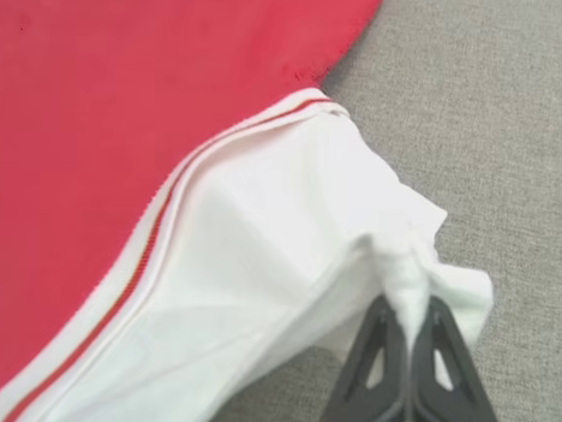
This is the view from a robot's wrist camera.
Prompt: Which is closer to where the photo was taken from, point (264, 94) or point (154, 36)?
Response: Point (264, 94).

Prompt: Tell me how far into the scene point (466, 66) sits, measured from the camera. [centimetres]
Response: 29.2 cm.

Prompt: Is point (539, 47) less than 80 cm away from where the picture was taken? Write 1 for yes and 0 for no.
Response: 1

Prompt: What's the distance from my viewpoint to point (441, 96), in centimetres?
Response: 27.3 cm.

